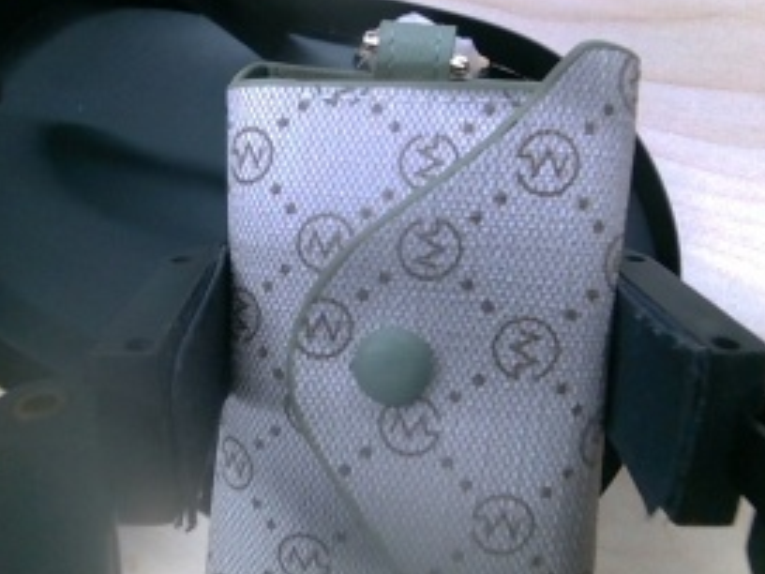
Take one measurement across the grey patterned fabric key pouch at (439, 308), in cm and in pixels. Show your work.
Physical size ~ 5.2 cm
Endpoints: (234, 300), (608, 316)
Size in pixels = sqrt((608 - 234)**2 + (316 - 300)**2) = 374 px
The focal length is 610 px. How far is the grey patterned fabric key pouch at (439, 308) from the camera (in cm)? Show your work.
Depth = focal length * physical size / size in pixels = 610 * 5.2 / 374 = 8.5 cm
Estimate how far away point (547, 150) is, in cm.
7.8
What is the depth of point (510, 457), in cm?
8.2
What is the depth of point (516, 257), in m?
0.080
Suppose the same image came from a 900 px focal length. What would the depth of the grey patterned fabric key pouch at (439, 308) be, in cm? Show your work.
Depth = focal length * physical size / size in pixels = 900 * 5.2 / 374 = 12.5 cm
